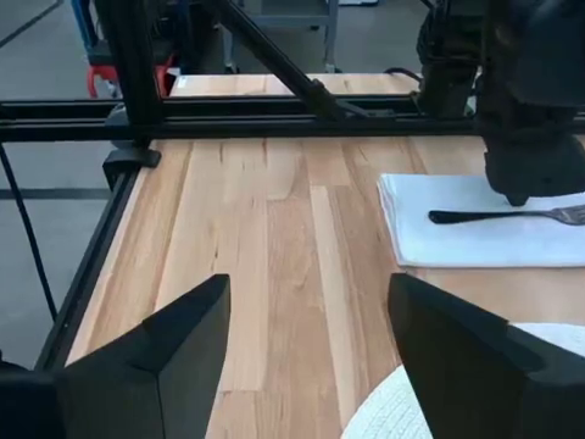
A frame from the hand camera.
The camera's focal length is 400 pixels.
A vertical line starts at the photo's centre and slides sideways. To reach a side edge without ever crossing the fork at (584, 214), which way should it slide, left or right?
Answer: left
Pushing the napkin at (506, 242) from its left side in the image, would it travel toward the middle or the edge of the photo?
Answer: the edge
